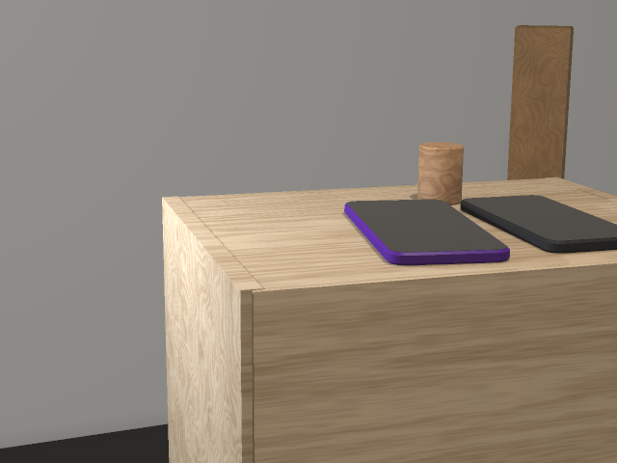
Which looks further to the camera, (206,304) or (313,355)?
(206,304)

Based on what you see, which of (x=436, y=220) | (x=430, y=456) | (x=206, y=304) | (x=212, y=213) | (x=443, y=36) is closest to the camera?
(x=430, y=456)

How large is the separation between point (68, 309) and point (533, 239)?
2729mm

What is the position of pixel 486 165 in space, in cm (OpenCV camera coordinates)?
(64.3, -23.9, 367.0)

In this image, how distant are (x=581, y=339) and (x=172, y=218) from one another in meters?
0.316

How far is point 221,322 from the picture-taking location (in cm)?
61.0

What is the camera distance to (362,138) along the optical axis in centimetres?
346.8

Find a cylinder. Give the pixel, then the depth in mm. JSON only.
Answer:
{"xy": [441, 172], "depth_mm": 779}

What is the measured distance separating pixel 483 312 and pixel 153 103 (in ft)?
8.807

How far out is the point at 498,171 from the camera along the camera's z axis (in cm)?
369.4

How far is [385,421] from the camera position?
59.5 centimetres

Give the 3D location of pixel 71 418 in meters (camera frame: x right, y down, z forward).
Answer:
(-0.770, 0.607, 3.301)

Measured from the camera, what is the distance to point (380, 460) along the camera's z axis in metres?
0.600

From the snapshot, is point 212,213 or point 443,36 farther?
point 443,36

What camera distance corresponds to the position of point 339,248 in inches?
25.61

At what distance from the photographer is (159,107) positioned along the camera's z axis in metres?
3.188

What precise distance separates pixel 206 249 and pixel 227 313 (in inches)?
2.57

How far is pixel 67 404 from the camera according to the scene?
3.285m
